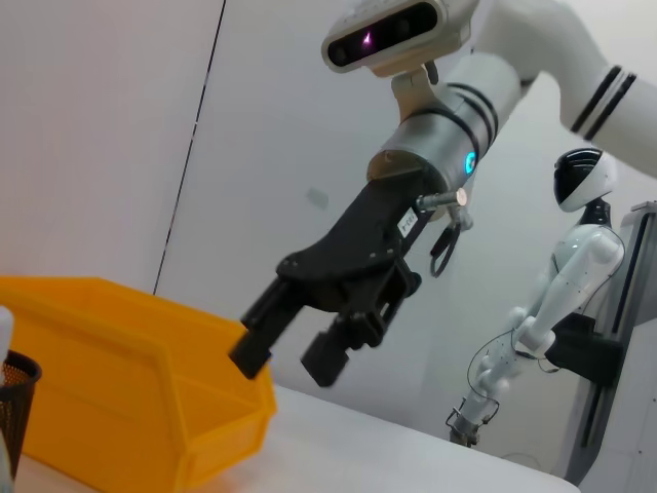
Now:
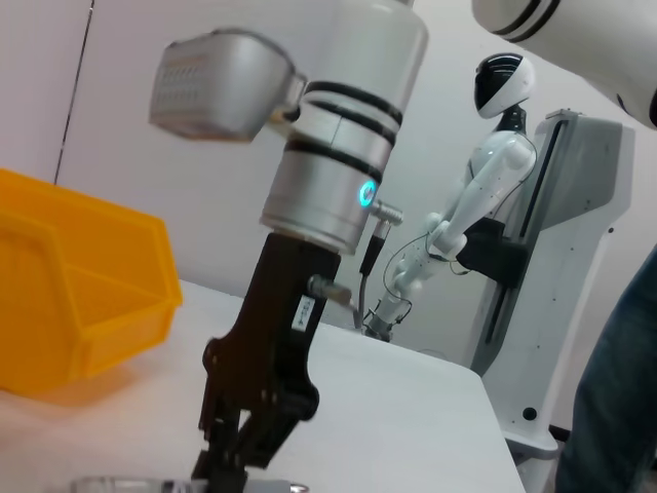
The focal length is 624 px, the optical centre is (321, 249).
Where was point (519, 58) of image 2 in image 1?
[599, 152]
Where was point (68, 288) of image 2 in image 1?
[177, 401]
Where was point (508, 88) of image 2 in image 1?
[590, 182]
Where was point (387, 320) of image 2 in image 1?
[473, 421]
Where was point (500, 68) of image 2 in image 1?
[580, 162]
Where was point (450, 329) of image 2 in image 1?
[541, 431]
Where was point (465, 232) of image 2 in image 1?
[553, 328]
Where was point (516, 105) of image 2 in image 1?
[599, 198]
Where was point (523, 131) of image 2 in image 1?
[608, 225]
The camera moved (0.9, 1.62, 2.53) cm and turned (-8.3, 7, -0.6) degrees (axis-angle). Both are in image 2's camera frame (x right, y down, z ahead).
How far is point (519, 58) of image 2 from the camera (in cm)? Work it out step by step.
Match in image 1: (599, 152)
Lens distortion: small
Without the rotation = (599, 152) rotated by (8.3, -7, 0.6) degrees = (521, 66)
Disparity in y = 66 - 58 = 8 px, too small to triangulate
Depth ≈ 199.2 cm
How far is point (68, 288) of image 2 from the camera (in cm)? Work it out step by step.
Match in image 1: (177, 401)
Lens distortion: small
Without the rotation = (177, 401) rotated by (8.3, -7, 0.6) degrees = (97, 310)
Disparity in x = 97 - 68 = 29 px
Pixels from centre = 97 - 321 = -224 px
Depth = (focal length × move right - pixels from centre × move ahead) / disparity = (624 × 0.9 - (-224) × 2.53) / 29 = (561.6 - (-566.72)) / 29 = 1128.32 / 29 = 38.9 cm
